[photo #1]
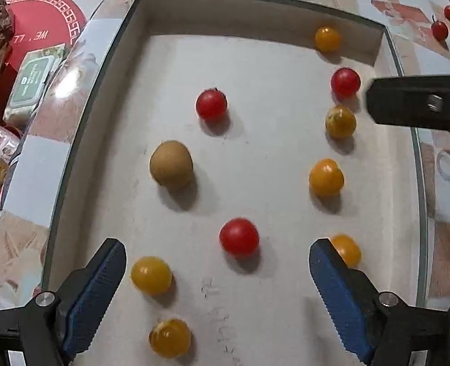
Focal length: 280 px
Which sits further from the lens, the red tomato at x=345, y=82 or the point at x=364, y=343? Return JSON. {"estimate": "red tomato at x=345, y=82"}
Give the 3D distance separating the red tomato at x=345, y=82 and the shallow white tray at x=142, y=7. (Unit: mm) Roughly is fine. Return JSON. {"estimate_mm": 170}
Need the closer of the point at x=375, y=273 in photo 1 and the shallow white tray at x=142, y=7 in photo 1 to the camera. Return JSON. {"estimate": "point at x=375, y=273 in photo 1"}
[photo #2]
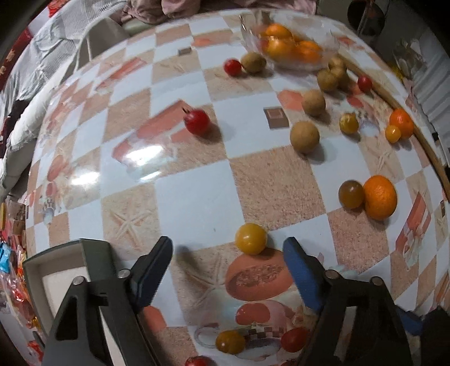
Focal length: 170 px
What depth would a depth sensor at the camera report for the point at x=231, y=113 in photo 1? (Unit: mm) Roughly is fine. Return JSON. {"estimate_mm": 183}
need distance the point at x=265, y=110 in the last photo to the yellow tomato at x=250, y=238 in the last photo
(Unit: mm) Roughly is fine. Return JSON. {"estimate_mm": 116}
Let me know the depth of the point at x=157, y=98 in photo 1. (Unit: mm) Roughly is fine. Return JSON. {"estimate_mm": 186}
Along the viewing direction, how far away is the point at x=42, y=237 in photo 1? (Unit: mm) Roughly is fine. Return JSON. {"estimate_mm": 159}
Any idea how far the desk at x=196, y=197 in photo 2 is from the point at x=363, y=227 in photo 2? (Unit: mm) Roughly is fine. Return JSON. {"estimate_mm": 148}
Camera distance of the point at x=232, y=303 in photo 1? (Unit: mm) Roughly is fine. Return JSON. {"estimate_mm": 149}
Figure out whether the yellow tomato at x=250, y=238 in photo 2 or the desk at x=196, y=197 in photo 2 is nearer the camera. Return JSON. {"estimate": "yellow tomato"}
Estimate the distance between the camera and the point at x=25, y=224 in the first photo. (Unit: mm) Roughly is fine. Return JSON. {"estimate_mm": 160}
